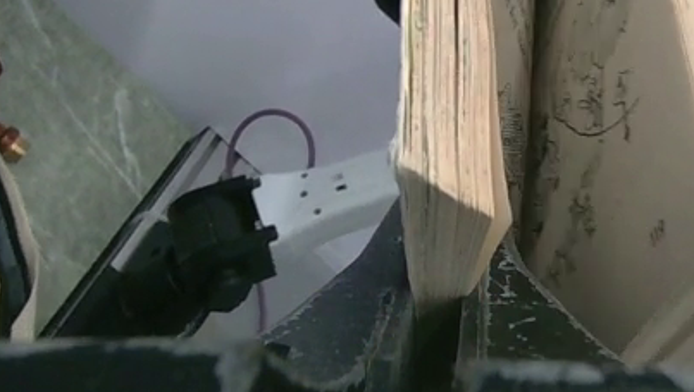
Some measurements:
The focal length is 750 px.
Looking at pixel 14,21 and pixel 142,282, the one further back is pixel 14,21.
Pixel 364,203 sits 601 mm from the camera.
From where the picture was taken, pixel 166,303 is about 636 mm away.
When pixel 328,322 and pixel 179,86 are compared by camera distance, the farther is pixel 179,86.
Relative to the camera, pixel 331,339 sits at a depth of 81 mm.
